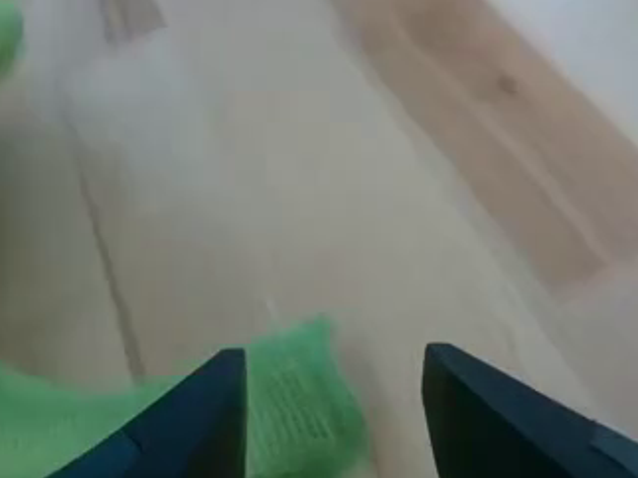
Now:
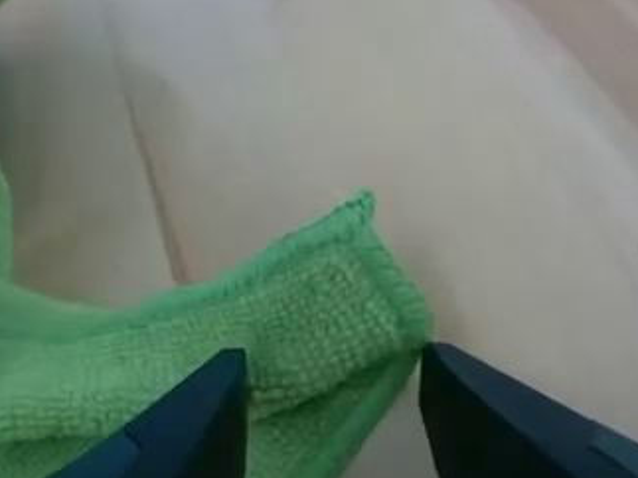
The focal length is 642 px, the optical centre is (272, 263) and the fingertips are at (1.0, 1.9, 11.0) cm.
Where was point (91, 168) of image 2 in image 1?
[55, 255]
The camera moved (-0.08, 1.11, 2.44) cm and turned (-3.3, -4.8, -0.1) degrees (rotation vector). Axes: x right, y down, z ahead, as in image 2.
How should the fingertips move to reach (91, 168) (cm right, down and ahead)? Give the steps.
Match in image 1: (55, 255)
Lens distortion: small
With the camera's turn undone = (55, 255) rotated by (3.3, 4.8, 0.1) degrees = (113, 218)
Parallax in y = 218 - 168 = 50 px
Pixels from centre = 218 - 263 = -45 px
Depth = (focal length · move down - pixels from centre · move ahead) / parallax = (642 · 1.11 - (-45) · 2.44) / 50 = (712.62 - (-109.8)) / 50 = 822.42 / 50 = 16.4 cm
Right of the camera = (x - centre x) · depth / focal length = (91 - 272) · 16.4 / 642 = -4.6 cm
Down from the camera = (y - centre y) · depth / focal length = (168 - 263) · 16.4 / 642 = -2.4 cm
From the fingertips = (right, down, depth) - fingertips = (-4.6, -2.4, 16.4) - (1.0, 1.9, 11.0) = (-5.6, -4.3, 5.4) cm
Is that point where the fingertips would close? no
